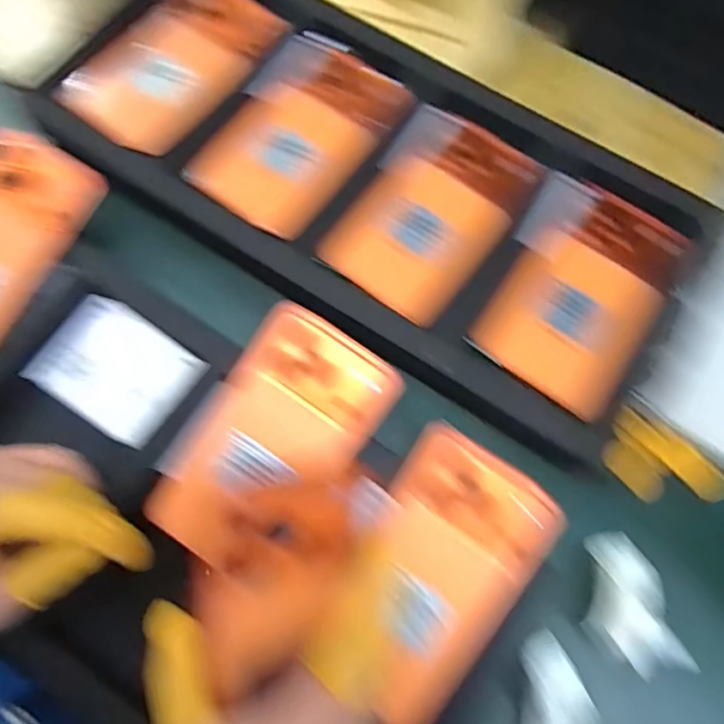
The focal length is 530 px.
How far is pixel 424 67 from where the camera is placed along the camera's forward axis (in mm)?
421

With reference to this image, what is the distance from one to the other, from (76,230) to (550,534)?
368 mm

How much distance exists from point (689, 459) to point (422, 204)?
25.0 centimetres

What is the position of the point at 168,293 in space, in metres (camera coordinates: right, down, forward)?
(-0.145, -0.052, 0.384)

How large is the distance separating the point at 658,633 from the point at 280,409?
266 mm

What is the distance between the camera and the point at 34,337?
1.152 ft

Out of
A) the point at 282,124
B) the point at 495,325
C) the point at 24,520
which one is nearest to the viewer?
the point at 24,520

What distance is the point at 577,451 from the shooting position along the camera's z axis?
33.8cm

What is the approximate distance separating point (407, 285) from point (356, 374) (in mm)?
79

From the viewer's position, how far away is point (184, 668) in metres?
0.212

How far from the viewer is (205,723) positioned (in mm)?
204

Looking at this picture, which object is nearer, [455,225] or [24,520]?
[24,520]

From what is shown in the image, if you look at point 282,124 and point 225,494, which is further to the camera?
point 282,124

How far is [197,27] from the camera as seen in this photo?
0.427m

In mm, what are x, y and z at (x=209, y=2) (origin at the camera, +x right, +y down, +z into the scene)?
(-131, -308, 441)

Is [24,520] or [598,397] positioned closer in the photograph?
[24,520]

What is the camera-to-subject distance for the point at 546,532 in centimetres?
31.9

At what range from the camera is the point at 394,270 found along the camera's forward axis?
1.210ft

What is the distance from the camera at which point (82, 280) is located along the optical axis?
14.31 inches

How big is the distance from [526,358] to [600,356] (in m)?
0.049

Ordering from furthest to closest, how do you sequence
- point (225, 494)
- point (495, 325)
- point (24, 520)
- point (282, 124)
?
point (282, 124), point (495, 325), point (225, 494), point (24, 520)

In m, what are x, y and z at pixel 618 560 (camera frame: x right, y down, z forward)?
(0.164, 0.127, 0.355)

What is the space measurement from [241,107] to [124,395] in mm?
242
